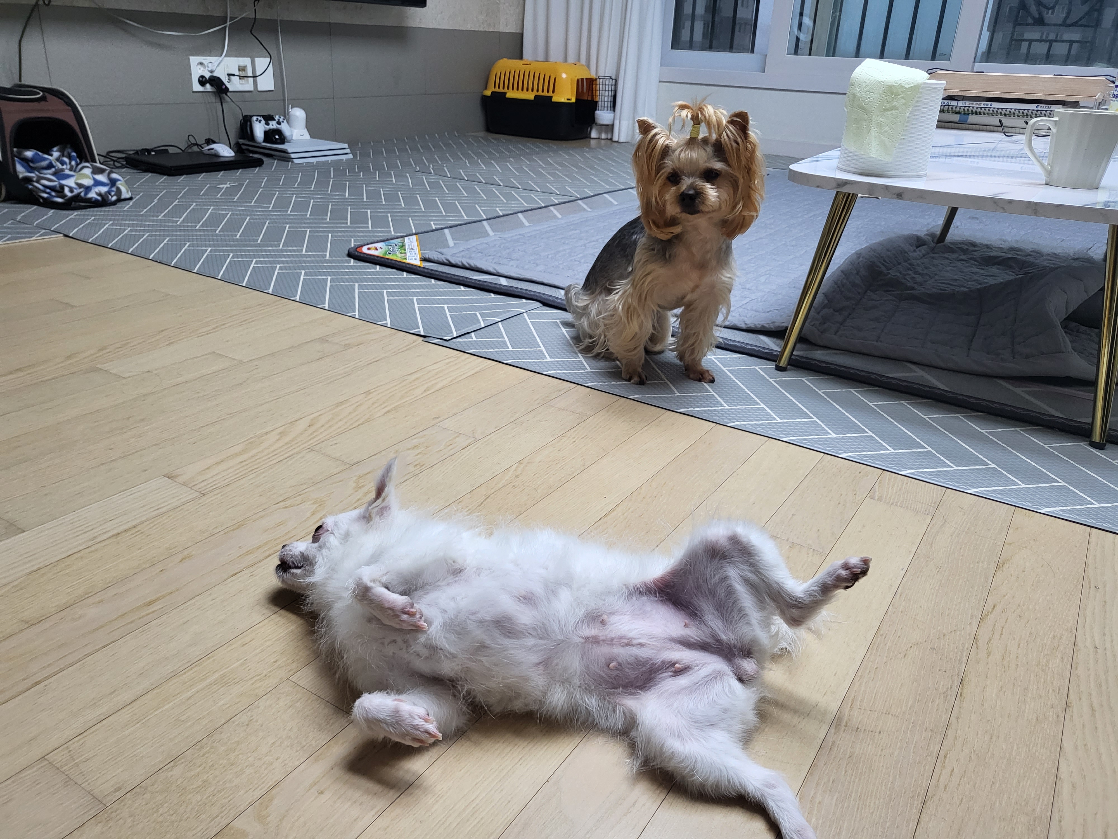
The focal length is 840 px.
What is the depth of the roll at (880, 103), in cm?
123.0
